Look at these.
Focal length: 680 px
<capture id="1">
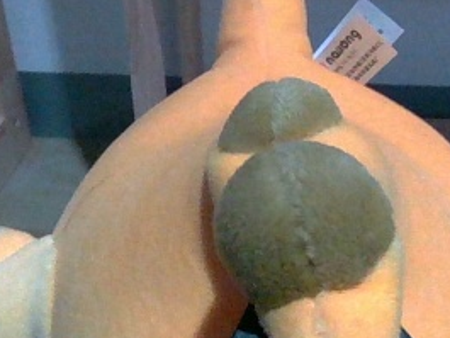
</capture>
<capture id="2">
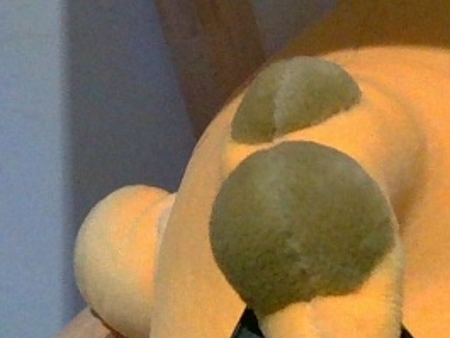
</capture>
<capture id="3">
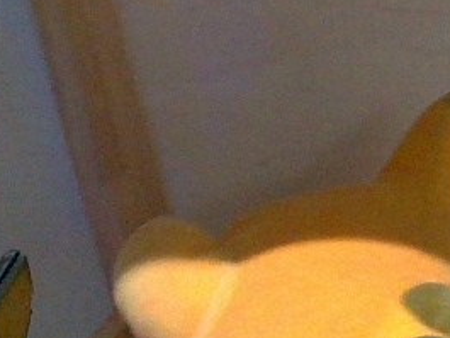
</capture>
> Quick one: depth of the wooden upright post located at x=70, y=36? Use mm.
Around 346 mm
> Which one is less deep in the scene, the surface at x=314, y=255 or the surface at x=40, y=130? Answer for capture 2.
The surface at x=314, y=255
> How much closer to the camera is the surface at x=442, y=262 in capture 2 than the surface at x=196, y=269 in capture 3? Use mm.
107 mm
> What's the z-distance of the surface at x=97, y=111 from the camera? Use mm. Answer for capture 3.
Around 359 mm
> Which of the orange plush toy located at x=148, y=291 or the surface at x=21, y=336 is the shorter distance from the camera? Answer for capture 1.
The orange plush toy located at x=148, y=291
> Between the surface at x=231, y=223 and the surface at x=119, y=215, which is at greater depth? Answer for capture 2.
The surface at x=119, y=215
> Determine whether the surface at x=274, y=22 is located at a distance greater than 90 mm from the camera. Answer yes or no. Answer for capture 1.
Yes
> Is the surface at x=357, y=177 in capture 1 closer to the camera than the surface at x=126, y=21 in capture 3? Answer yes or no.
Yes
